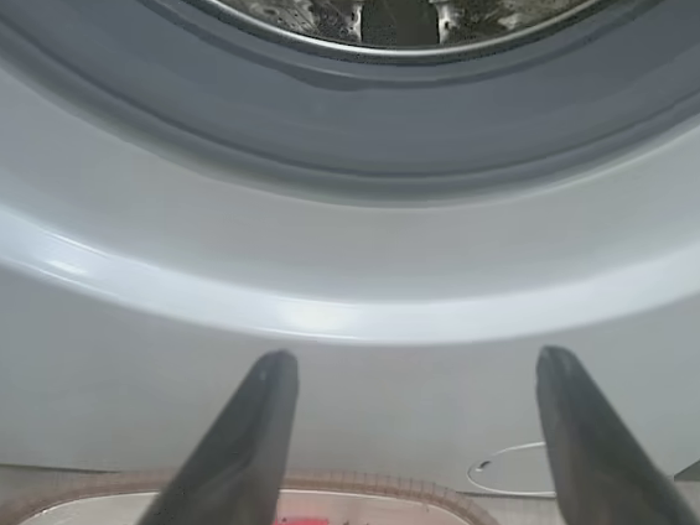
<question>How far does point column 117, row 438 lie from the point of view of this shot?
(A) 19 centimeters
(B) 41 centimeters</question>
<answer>(B) 41 centimeters</answer>
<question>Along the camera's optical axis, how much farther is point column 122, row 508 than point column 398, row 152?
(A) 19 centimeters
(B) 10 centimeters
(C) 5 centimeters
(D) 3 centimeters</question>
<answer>(B) 10 centimeters</answer>
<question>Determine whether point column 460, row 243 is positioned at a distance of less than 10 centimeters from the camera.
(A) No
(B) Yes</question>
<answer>(A) No</answer>
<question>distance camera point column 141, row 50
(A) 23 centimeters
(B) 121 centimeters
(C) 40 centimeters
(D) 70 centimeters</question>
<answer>(A) 23 centimeters</answer>
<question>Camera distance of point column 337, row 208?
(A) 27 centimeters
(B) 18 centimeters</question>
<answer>(A) 27 centimeters</answer>
